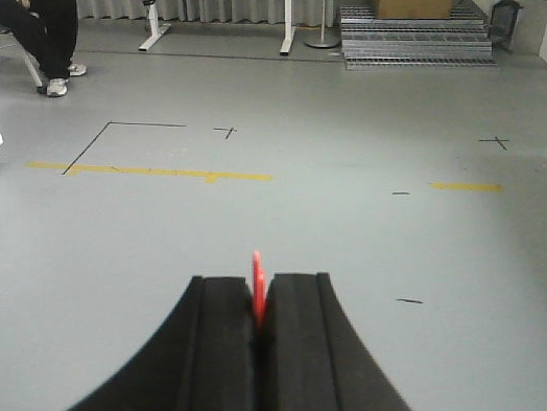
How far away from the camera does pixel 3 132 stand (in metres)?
2.496

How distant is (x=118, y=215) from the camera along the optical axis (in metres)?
1.914

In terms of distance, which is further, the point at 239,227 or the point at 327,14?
the point at 327,14

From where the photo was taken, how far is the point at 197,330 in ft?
0.335

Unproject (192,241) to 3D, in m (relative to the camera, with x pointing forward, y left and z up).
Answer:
(1.794, 0.282, -0.124)

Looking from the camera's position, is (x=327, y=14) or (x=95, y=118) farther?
(x=327, y=14)

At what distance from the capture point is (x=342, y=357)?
96mm

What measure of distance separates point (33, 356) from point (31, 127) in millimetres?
1527

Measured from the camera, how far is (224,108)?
2739 millimetres

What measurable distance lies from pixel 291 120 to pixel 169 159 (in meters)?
0.691

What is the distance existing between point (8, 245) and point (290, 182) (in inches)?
42.05

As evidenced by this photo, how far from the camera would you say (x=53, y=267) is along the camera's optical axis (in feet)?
5.512

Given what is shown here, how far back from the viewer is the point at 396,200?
6.604 ft

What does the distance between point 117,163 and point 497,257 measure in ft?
5.084

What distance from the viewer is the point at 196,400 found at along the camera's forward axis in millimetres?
85

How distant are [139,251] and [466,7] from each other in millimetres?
3120

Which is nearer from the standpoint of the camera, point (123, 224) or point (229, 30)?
point (123, 224)

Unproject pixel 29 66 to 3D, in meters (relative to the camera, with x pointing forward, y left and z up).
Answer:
(2.819, 1.359, 0.775)

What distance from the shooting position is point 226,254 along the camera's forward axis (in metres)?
1.735

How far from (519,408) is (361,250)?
2.130ft

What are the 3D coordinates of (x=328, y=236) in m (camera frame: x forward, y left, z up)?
(1.818, -0.192, -0.109)

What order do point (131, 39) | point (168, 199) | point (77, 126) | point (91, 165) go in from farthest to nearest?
point (131, 39) > point (77, 126) > point (91, 165) > point (168, 199)

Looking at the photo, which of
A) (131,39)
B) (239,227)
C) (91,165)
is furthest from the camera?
(131,39)
